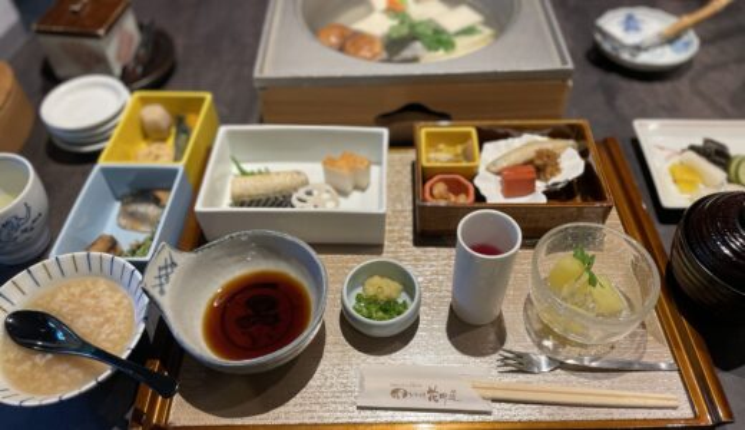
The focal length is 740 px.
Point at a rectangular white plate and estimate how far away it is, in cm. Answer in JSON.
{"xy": [305, 159], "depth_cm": 70.0}
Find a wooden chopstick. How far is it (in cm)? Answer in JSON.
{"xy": [570, 396], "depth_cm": 51.6}
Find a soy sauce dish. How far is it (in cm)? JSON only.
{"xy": [241, 298], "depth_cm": 56.8}
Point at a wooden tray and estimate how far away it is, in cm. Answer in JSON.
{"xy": [525, 214], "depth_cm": 59.6}
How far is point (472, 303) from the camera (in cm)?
54.3
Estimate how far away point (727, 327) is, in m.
0.57
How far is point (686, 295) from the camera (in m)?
0.57
